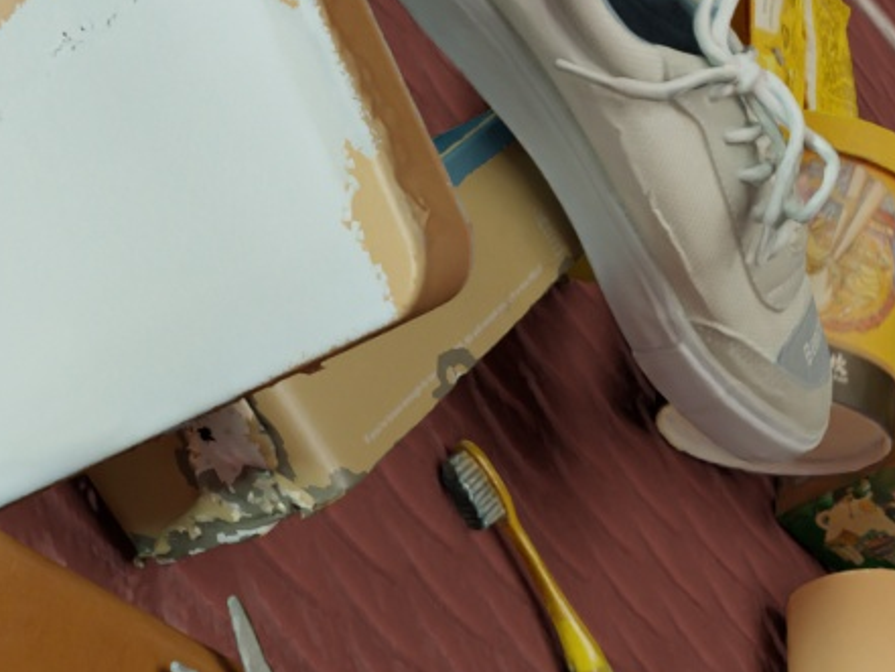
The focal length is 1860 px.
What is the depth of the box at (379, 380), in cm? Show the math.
Opposite edges: (138, 559), (539, 172)
Physical span ≈ 16.7 cm
Apparent span = √((539 − 138)² + (559 − 172)²) = 557 px
Distance = focal length × physical span / apparent span = 1860 × 16.7 / 557 = 55.8 cm
